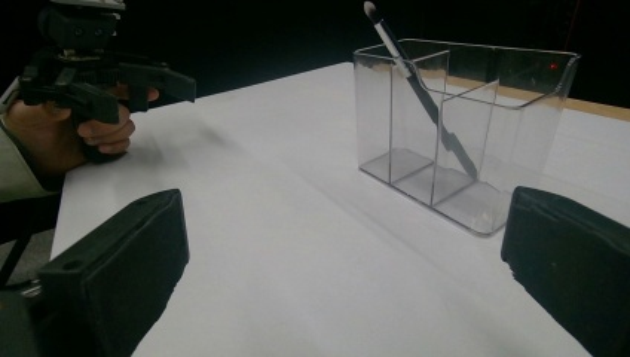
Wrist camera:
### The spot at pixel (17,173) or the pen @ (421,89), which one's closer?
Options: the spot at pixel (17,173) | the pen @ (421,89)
the pen @ (421,89)

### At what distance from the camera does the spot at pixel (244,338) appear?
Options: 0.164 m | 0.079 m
0.164 m

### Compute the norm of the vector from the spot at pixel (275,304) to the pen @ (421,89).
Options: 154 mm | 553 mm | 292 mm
154 mm

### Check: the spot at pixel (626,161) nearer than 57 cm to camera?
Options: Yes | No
Yes

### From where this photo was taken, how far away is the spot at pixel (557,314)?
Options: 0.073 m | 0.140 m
0.073 m

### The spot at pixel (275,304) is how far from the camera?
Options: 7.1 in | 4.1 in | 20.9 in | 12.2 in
7.1 in

